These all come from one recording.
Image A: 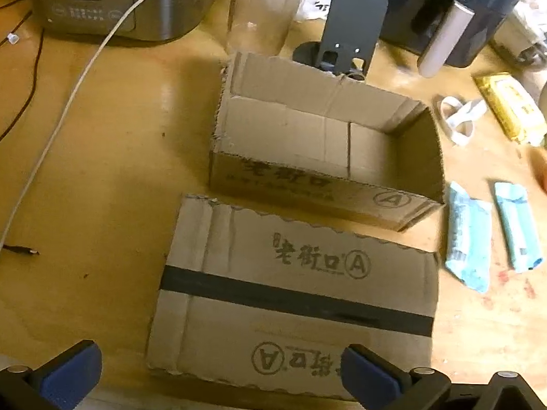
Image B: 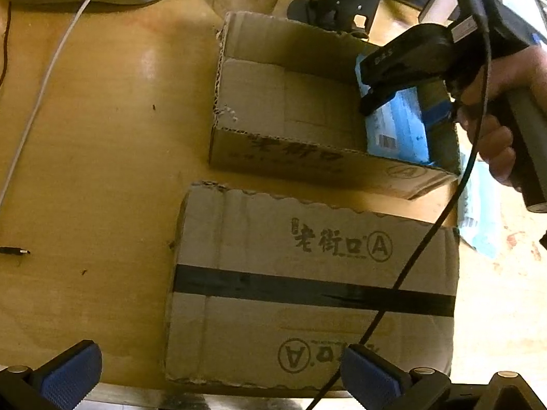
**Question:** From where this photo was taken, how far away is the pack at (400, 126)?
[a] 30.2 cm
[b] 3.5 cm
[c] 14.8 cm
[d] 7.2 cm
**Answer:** [a] 30.2 cm

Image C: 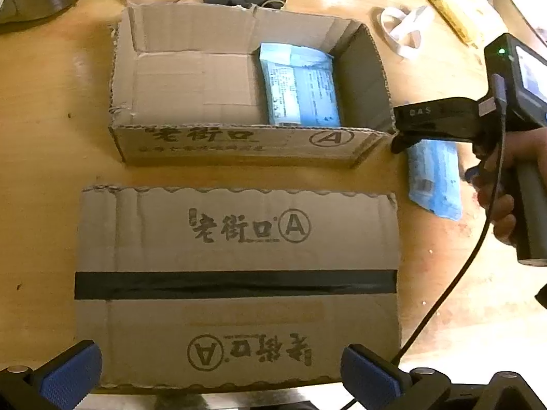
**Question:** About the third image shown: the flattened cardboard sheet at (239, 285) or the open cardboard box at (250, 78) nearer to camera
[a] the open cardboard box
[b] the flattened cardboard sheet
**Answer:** [b] the flattened cardboard sheet

